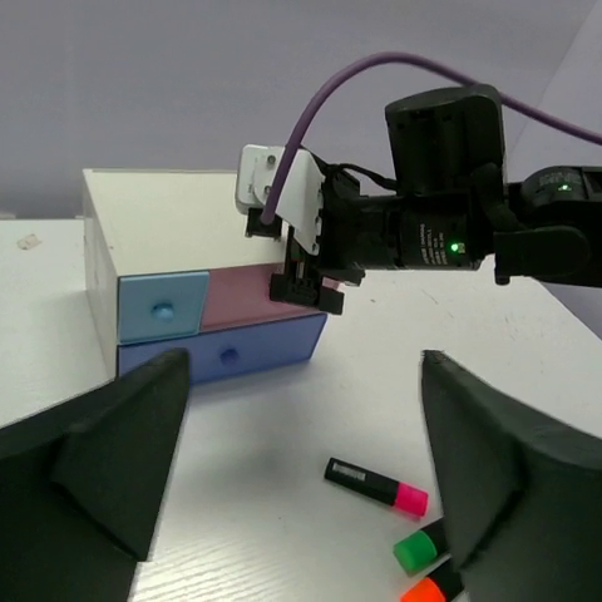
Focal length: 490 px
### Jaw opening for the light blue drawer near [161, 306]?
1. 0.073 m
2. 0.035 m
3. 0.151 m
1

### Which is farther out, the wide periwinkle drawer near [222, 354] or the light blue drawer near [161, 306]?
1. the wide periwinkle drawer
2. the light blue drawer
1

